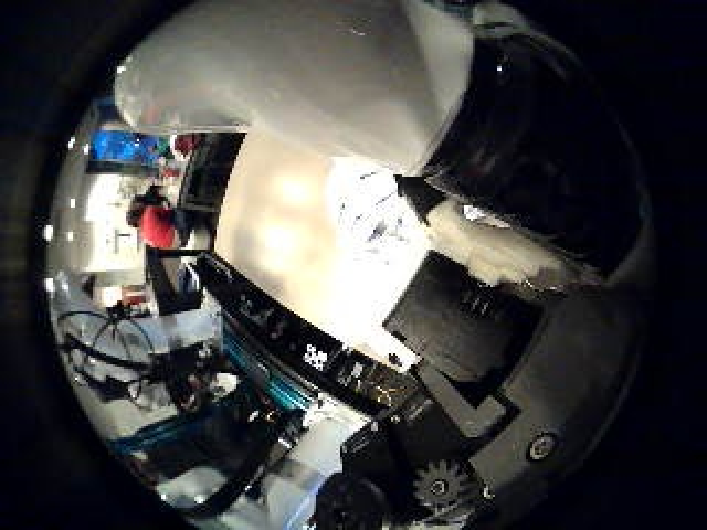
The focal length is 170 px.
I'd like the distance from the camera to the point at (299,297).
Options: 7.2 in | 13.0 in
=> 13.0 in
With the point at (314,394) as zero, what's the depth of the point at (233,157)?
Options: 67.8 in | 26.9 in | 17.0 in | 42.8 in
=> 42.8 in
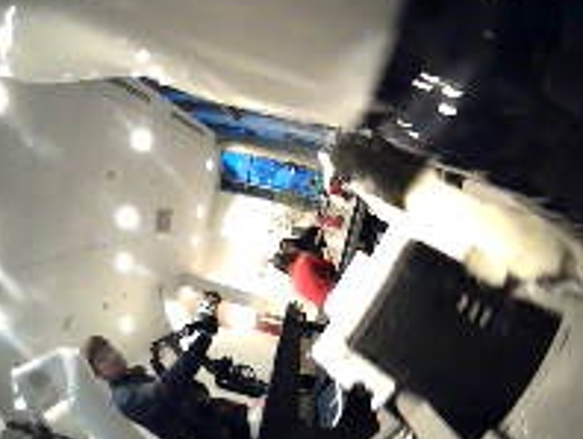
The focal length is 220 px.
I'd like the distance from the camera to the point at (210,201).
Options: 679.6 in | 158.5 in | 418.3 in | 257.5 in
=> 257.5 in
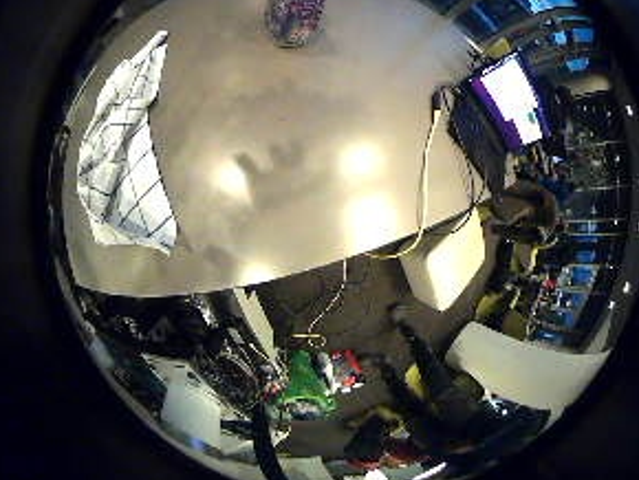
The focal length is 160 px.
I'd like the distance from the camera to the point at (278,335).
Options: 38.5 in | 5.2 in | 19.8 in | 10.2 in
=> 38.5 in
